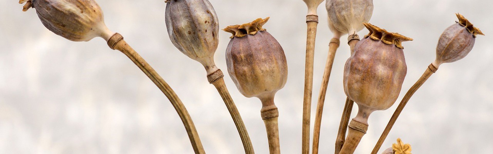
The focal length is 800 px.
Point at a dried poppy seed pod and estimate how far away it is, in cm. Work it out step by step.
Pixel: (456, 41)
Endpoints: (435, 66), (471, 23)
Span in pixels = √((471 − 435)² + (66 − 23)²) = 56 px
Physical span ≈ 3.3 cm
Distance = focal length × physical span ÷ span in pixels = 800 × 3.3 ÷ 56 = 47.1 cm
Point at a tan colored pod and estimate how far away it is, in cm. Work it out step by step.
Pixel: (376, 69)
Endpoints: (368, 113), (385, 30)
Span in pixels = √((385 − 368)² + (113 − 30)²) = 85 px
Physical span ≈ 4.8 cm
Distance = focal length × physical span ÷ span in pixels = 800 × 4.8 ÷ 85 = 45.2 cm
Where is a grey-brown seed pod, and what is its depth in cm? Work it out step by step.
Pixel: (256, 59)
Endpoints: (243, 24), (267, 96)
Span in pixels = √((267 − 243)² + (96 − 24)²) = 76 px
Physical span ≈ 4.4 cm
Distance = focal length × physical span ÷ span in pixels = 800 × 4.4 ÷ 76 = 46.3 cm
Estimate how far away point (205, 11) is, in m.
0.46
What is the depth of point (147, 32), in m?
0.61
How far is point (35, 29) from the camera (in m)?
0.59
